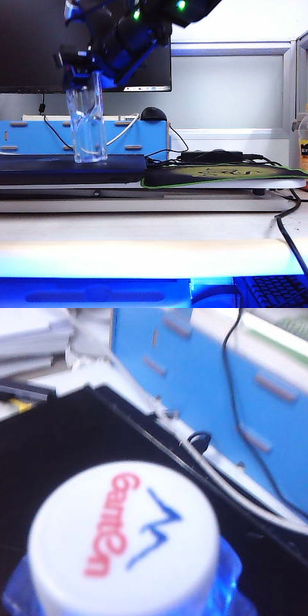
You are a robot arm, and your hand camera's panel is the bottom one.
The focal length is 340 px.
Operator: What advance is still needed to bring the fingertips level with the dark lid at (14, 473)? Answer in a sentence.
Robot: To be level with the dark lid at (14, 473), the gripper must still advance 16 centimetres.
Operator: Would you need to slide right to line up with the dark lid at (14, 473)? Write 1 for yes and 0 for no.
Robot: 0
